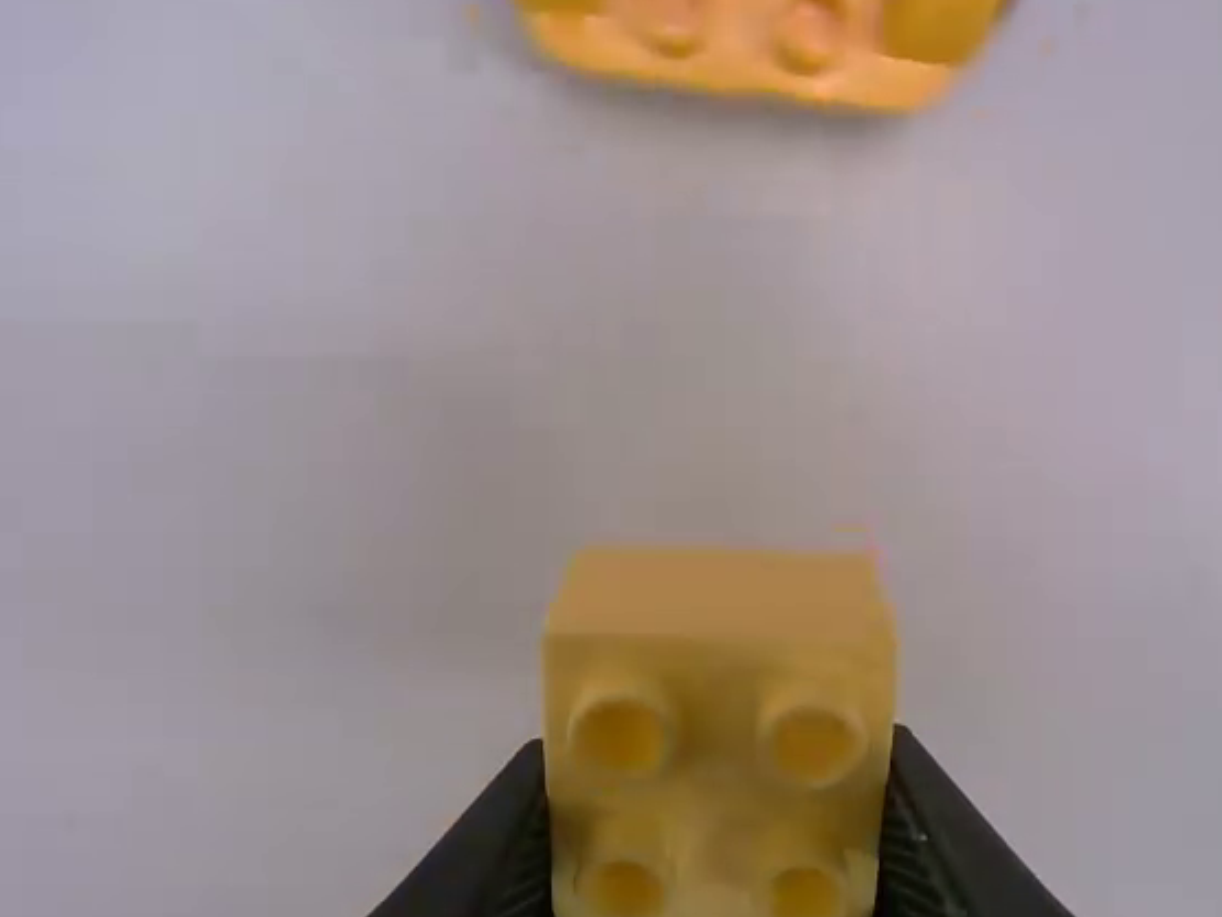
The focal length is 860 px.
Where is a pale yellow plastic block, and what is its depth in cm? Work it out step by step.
Position in the image: (721, 680)
Edge pixels: (546, 746), (888, 754)
Size in the image = sqrt((888 - 546)^2 + (754 - 746)^2) = 342 px
True size: about 3.2 cm
Depth = focal length * true size / size in the image = 860 * 3.2 / 342 = 8.0 cm
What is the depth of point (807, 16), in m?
0.097
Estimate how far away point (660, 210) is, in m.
0.124
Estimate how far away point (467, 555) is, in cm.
13.9
